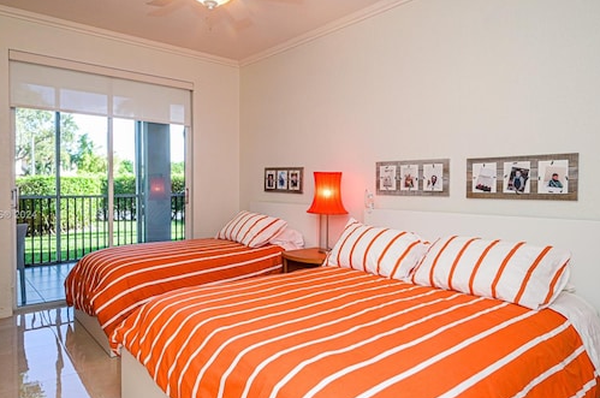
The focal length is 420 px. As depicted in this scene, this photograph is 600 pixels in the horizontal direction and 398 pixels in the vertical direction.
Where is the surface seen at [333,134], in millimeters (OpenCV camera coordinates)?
(302, -594, 3914)

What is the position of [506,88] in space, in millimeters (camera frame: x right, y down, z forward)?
(1302, -697, 2794)

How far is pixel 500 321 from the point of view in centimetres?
183

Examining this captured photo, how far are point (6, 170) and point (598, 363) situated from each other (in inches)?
169

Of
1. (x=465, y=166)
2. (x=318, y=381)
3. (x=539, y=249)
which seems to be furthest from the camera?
(x=465, y=166)

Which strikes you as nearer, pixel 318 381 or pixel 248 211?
pixel 318 381

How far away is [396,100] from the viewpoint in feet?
11.2

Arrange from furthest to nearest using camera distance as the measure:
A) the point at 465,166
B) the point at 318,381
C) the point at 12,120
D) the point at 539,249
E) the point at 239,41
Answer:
the point at 239,41
the point at 12,120
the point at 465,166
the point at 539,249
the point at 318,381

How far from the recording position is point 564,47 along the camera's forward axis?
8.45 feet

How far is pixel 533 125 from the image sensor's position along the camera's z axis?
8.79 ft

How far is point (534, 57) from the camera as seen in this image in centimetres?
269

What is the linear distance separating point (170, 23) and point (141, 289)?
2.45m

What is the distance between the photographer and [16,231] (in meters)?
3.58

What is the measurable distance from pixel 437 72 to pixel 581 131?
103 cm

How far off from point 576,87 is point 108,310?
3.13 meters

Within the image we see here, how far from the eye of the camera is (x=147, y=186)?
14.8 feet

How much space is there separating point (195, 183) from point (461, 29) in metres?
3.03

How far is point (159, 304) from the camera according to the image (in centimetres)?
198

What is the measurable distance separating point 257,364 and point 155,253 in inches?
87.8

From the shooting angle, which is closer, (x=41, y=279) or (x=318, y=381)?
(x=318, y=381)

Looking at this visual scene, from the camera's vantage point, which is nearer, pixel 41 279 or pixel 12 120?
pixel 12 120

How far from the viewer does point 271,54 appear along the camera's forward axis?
4.58 meters

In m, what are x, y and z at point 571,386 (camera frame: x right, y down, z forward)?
(1.06, 0.74, 1.70)
